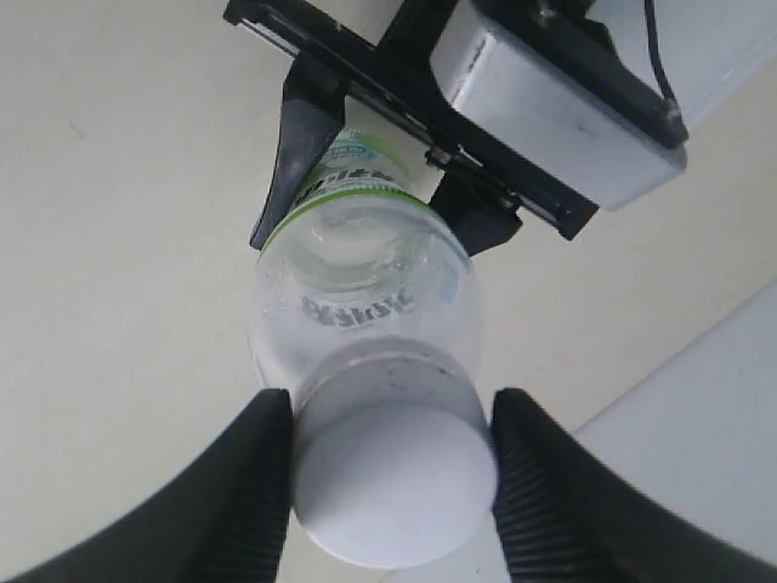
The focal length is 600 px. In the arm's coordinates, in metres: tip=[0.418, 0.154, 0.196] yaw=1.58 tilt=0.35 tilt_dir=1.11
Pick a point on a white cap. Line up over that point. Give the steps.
White cap: at (395, 479)
Where the gripper would land: (285, 195)
Error right in the picture ≈ -0.007 m (measured in the arm's xy plane; from this camera angle, the point appears right of the landing spot)
Error up in the picture ≈ 0.009 m (measured in the arm's xy plane; from this camera angle, the point appears below the landing spot)
Picture right, in the arm's axes = (cos(yaw), sin(yaw)) = (cos(1.58), sin(1.58)) = (-0.009, 1.000)
Picture up, in the arm's axes = (-sin(yaw), cos(yaw)) = (-1.000, -0.009)
Move = error right × picture right + error up × picture up = -0.007 × (-0.009, 1.000) + 0.009 × (-1.000, -0.009) = (-0.009, -0.007) m
Goal = tip + move = (0.418, 0.154) + (-0.009, -0.007) = (0.409, 0.147) m
Distance to move = √((-0.009)² + (-0.007)²) = 0.011 m
Already lined up (within 0.02 m)? 0.011 < 0.02, so yes
